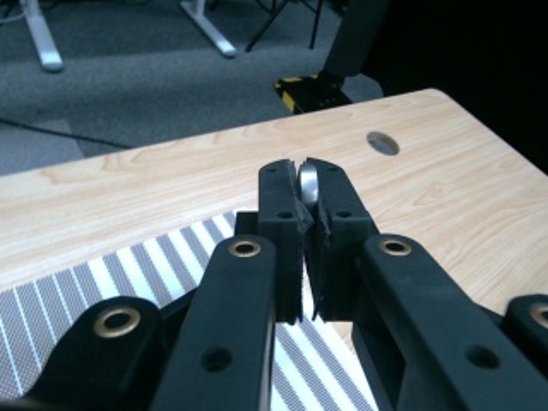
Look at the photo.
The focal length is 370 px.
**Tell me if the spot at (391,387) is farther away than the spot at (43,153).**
no

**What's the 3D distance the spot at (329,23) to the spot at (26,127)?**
1.97 m

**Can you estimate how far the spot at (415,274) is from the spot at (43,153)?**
1.38 m

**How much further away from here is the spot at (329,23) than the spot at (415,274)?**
2.41 m

